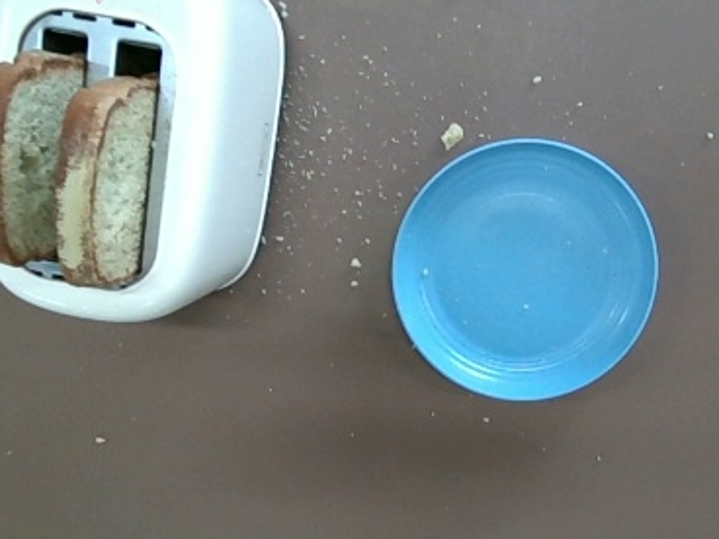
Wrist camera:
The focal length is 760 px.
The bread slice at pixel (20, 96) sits thirty-six centimetres from the camera.
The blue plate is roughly twenty centimetres across.
